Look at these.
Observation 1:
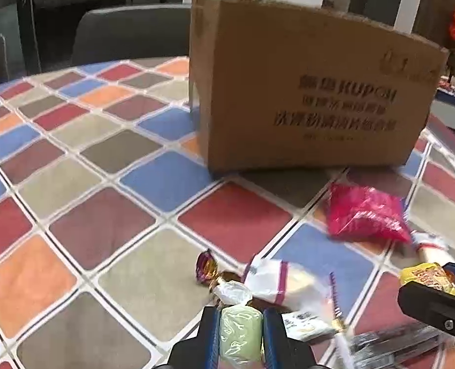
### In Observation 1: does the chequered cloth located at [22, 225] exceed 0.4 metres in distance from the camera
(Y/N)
N

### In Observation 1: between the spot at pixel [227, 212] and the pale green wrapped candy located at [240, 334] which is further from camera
the spot at pixel [227, 212]

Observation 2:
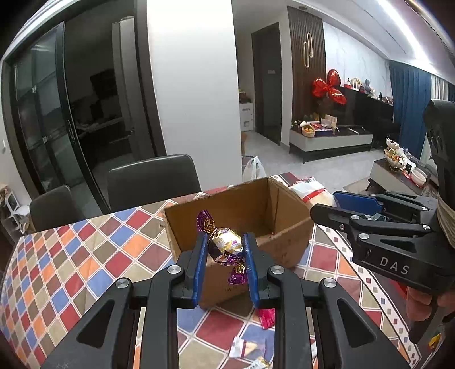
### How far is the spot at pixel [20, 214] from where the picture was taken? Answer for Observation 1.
0.222 metres

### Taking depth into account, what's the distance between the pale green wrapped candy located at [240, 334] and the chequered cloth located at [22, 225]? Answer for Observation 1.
0.211 metres

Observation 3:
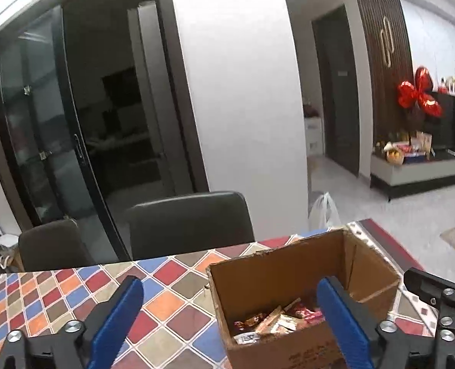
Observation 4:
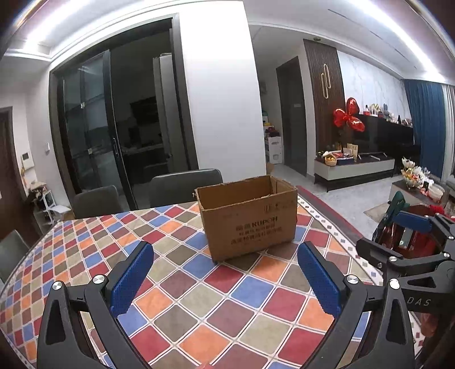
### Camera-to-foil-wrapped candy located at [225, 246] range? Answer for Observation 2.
0.111 metres

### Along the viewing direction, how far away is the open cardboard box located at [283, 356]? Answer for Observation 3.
0.206 metres

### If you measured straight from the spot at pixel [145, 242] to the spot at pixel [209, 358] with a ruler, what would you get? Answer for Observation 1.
0.142 metres

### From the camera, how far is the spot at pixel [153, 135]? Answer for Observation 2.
1.112 metres

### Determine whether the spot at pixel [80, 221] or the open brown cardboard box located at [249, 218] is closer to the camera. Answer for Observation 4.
the open brown cardboard box located at [249, 218]

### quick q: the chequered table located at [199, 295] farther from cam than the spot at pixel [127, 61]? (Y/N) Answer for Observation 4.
N

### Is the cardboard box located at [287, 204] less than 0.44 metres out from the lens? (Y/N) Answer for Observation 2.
Y

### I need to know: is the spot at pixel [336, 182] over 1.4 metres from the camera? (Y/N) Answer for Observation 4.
Y

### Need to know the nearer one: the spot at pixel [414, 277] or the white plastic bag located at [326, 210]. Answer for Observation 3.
the spot at pixel [414, 277]

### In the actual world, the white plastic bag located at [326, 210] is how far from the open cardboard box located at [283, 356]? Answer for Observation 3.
1.395 metres

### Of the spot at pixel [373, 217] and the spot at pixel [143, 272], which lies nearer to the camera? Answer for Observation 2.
the spot at pixel [373, 217]

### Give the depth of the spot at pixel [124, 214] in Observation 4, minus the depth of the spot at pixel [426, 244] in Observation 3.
-0.558 metres

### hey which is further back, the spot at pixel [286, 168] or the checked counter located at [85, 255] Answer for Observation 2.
the spot at pixel [286, 168]

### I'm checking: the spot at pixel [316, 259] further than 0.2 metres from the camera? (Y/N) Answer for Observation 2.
Y

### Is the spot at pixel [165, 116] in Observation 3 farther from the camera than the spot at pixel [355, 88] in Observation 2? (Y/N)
N

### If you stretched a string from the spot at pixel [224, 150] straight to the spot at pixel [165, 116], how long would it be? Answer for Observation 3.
0.426 metres

